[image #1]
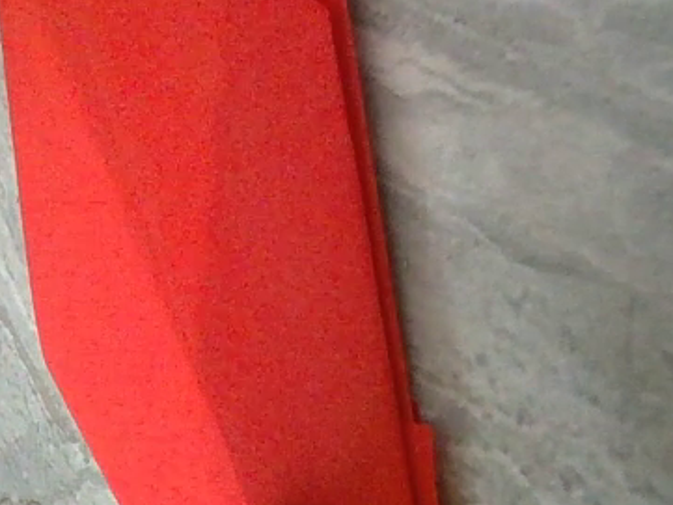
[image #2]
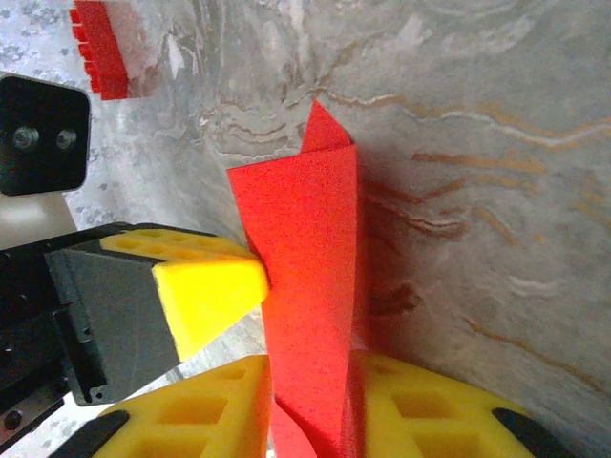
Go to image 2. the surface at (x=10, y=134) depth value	12.9 centimeters
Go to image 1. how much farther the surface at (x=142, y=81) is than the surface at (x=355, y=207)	2.4 centimeters
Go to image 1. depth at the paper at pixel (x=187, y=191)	9.5 centimeters
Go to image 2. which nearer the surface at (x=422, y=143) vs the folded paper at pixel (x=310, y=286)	the surface at (x=422, y=143)
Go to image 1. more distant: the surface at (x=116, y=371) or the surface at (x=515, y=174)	the surface at (x=116, y=371)
